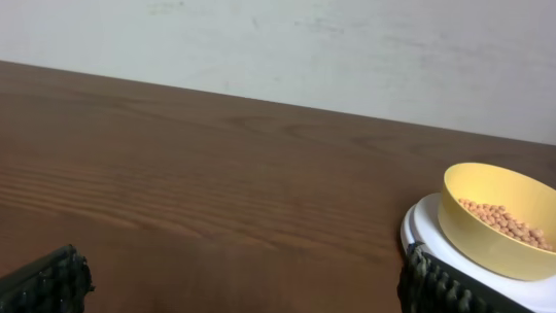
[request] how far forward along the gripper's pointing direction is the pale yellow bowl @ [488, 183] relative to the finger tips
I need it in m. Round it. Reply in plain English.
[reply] The axial distance from the jaws to the pale yellow bowl @ [488, 183] is 0.22 meters.
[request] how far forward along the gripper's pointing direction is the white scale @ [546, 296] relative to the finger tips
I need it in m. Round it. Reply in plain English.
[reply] The axial distance from the jaws to the white scale @ [546, 296] is 0.11 meters.
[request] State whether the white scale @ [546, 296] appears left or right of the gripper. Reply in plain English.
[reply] Horizontally, the white scale @ [546, 296] is offset from the gripper to the right.
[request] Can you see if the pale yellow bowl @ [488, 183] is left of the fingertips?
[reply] nope
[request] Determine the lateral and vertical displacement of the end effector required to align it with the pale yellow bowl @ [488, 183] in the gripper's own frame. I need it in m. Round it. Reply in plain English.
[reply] In the end effector's frame, pointing the fingers straight at the pale yellow bowl @ [488, 183] calls for a shift of 0.24 meters right and 0.10 meters down.
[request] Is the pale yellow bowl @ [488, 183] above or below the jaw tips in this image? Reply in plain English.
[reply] In the image, the pale yellow bowl @ [488, 183] is above the jaw tips.
